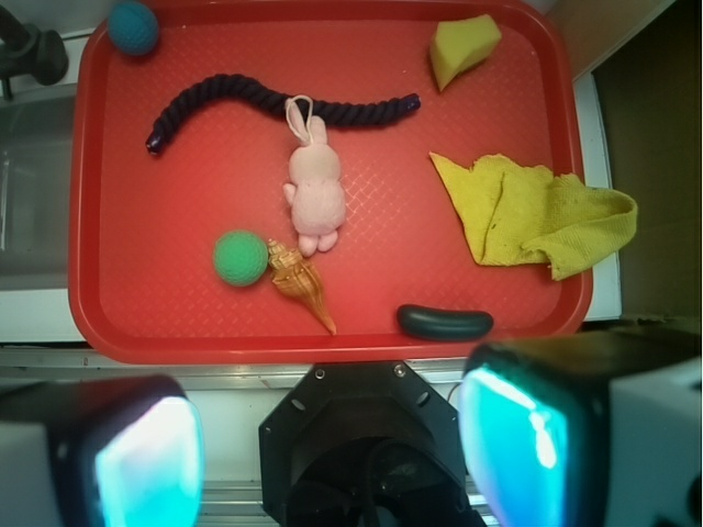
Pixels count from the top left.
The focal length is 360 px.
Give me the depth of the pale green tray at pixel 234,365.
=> pale green tray not found
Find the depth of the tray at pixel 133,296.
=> 27.4 cm
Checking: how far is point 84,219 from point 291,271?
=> 16.5 cm
